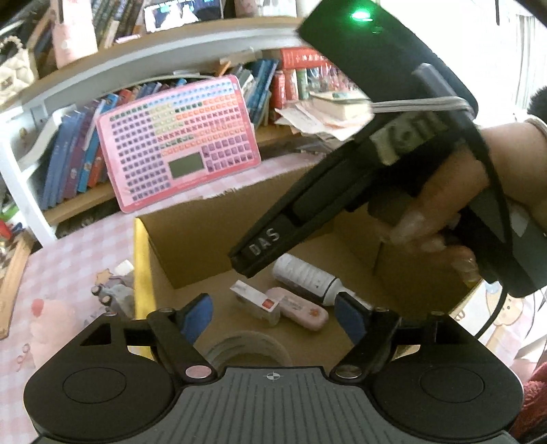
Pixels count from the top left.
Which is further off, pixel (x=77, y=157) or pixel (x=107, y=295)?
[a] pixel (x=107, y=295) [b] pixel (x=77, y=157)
b
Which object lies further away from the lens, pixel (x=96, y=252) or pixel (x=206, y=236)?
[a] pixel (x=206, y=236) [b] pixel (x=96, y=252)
b
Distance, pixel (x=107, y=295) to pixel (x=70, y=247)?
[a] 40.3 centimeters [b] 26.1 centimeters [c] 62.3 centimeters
b
